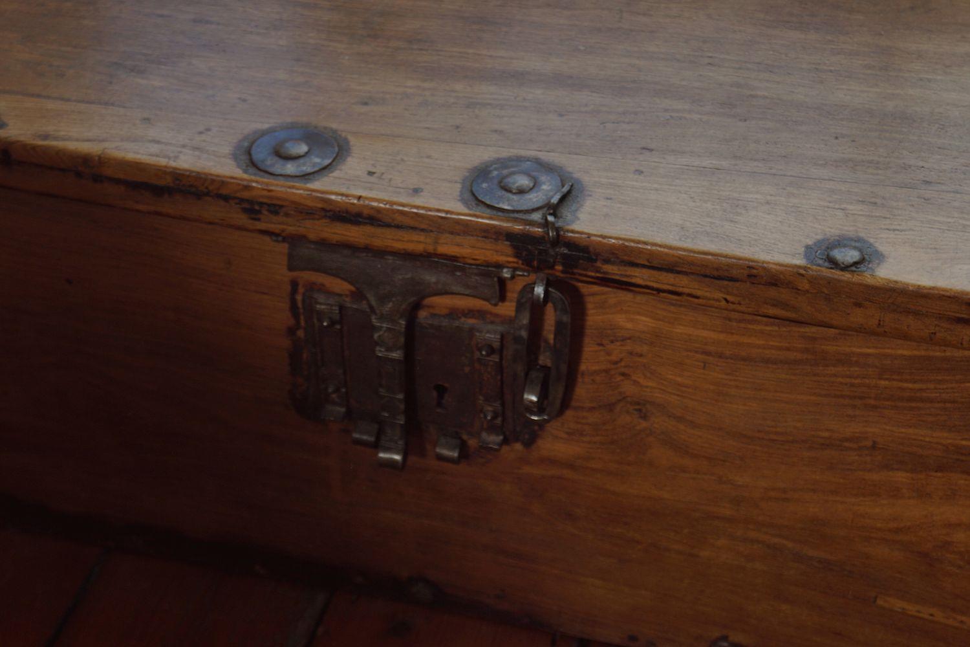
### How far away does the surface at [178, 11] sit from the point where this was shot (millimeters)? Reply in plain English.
From where the picture was taken, the surface at [178, 11] is about 968 millimeters away.

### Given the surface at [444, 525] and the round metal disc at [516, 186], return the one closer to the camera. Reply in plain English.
Of the surface at [444, 525] and the round metal disc at [516, 186], the lower depth value goes to the round metal disc at [516, 186].

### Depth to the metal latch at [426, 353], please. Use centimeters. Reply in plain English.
The distance between the lens and the metal latch at [426, 353] is 88.9 centimeters.

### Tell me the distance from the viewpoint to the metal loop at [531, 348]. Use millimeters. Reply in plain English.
The depth of the metal loop at [531, 348] is 868 millimeters.

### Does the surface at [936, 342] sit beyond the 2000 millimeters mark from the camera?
No.

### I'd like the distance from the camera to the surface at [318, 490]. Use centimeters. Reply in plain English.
From where the picture was taken, the surface at [318, 490] is about 99.6 centimeters away.

